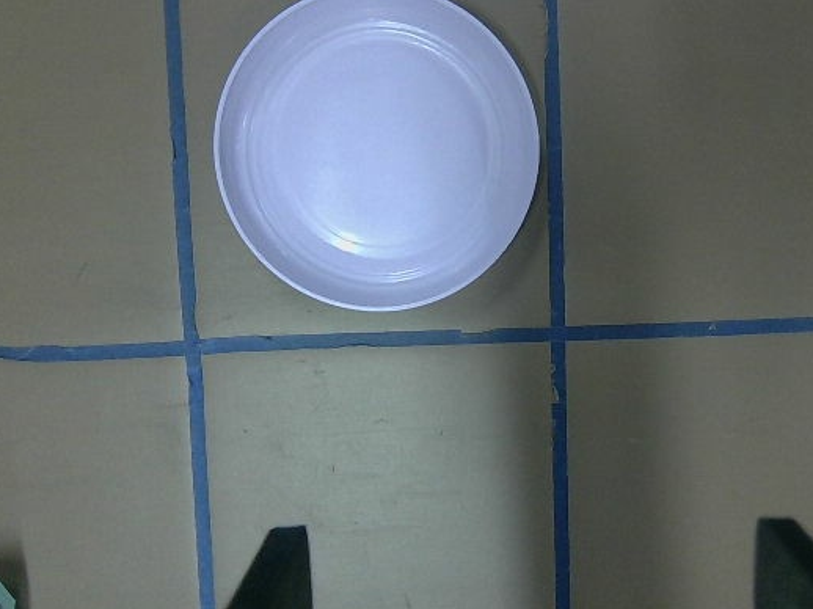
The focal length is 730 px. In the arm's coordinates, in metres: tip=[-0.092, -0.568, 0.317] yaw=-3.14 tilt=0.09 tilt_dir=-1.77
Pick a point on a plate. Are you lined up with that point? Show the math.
Plate: pixel (375, 134)
Going straight down, the gripper lands at: (486, 351)
Error right in the picture ≈ -0.070 m
Error up in the picture ≈ 0.143 m
Picture right, in the arm's axes = (cos(yaw), sin(yaw)) = (cos(-3.14), sin(-3.14)) = (-1.000, -0.002)
Picture up, in the arm's axes = (-sin(yaw), cos(yaw)) = (0.002, -1.000)
Move = error right × picture right + error up × picture up = -0.070 × (-1.000, -0.002) + 0.143 × (0.002, -1.000) = (0.070, -0.143) m
Target = tip + move = (-0.092, -0.568) + (0.070, -0.143) = (-0.022, -0.711) m
Distance to move = √(0.070² + (-0.143)²) = 0.159 m
Lined up (within 0.02 m)? 0.159 ≥ 0.02, so no
